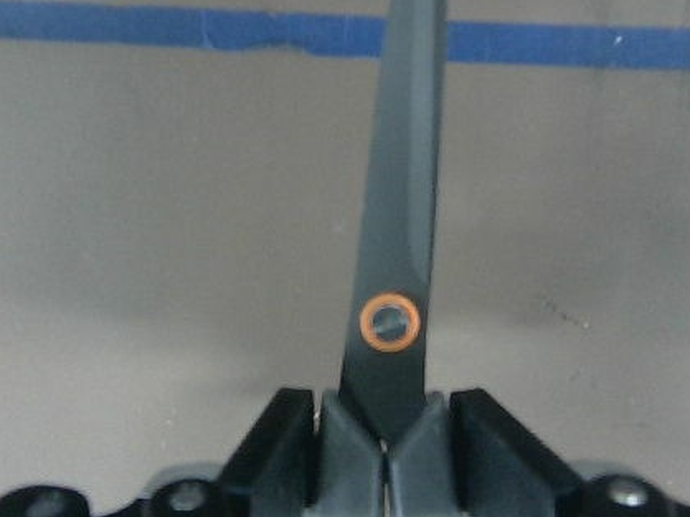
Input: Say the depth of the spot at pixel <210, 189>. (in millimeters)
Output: 204
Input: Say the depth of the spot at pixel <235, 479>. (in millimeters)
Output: 118
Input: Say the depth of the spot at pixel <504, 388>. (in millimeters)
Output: 214
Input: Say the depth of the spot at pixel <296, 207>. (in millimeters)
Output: 205
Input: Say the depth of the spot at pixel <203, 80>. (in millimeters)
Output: 198
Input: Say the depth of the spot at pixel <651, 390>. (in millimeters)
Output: 213
